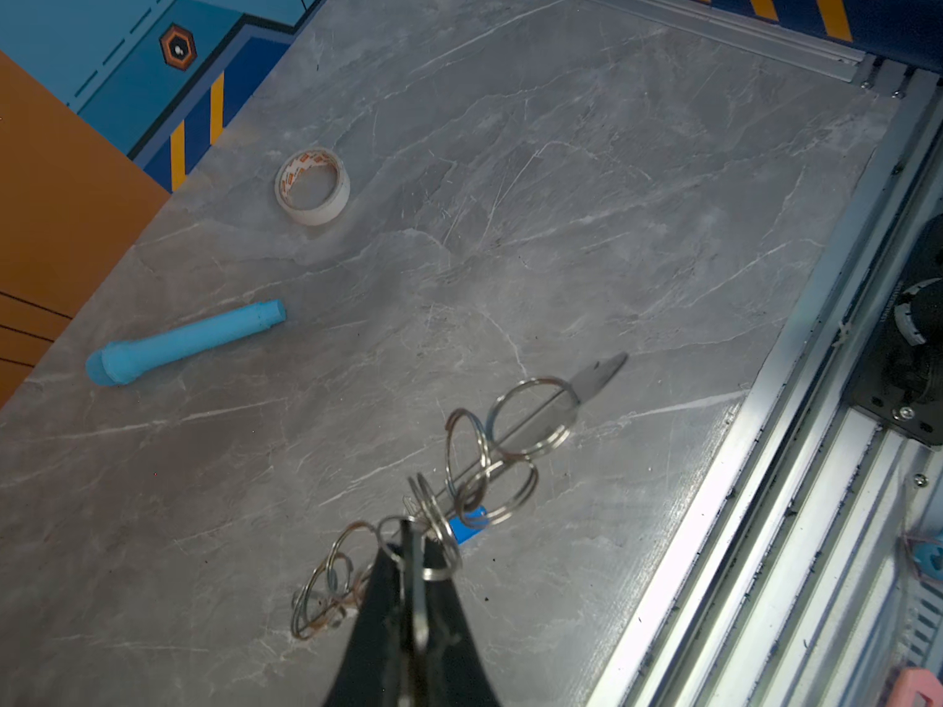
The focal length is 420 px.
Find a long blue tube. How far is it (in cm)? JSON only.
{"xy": [184, 343], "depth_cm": 48.0}
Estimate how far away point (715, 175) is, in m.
0.45
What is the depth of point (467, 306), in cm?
45.9
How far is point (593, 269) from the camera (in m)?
0.44
